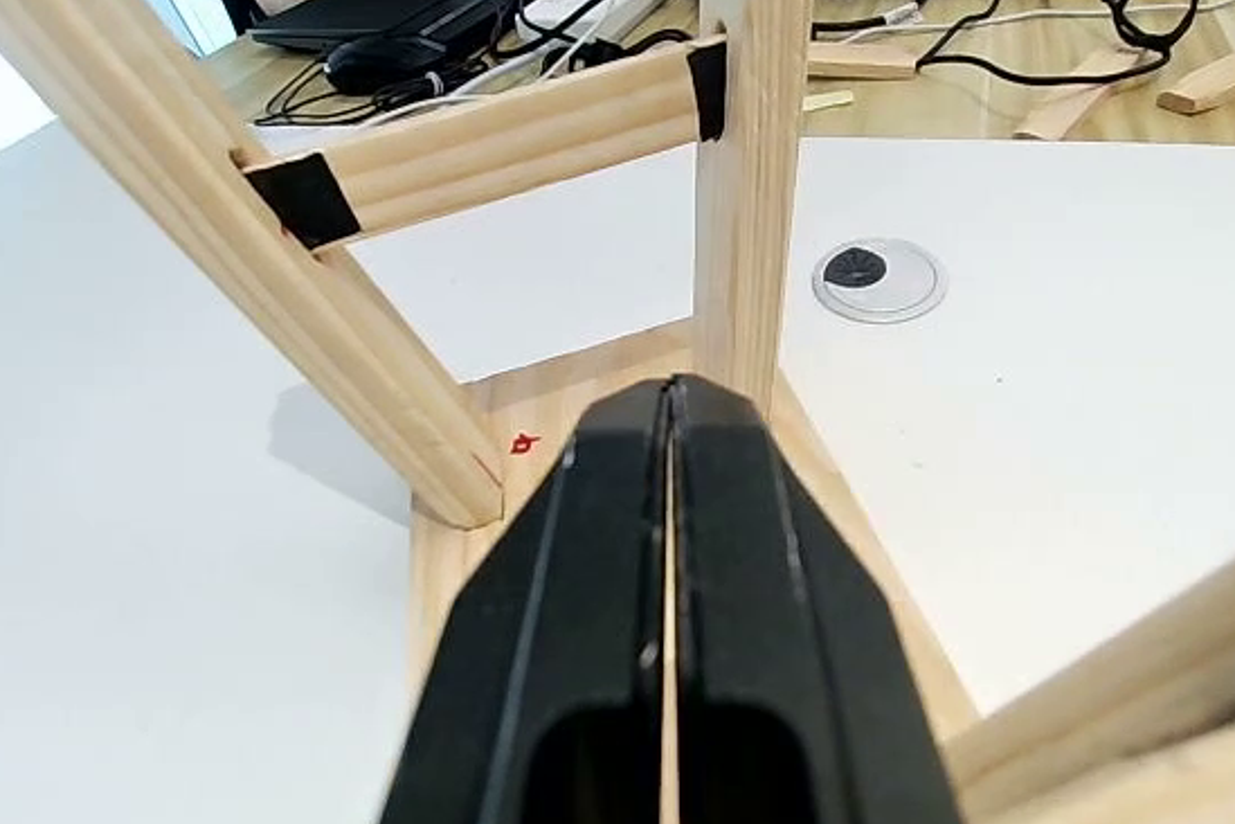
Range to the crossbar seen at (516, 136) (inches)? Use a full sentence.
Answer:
In this image, the depth of the crossbar seen at (516, 136) is roughly 6.4 inches.
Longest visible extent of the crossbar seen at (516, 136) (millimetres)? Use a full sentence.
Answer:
The physical length of the crossbar seen at (516, 136) comes to roughly 110 millimetres.
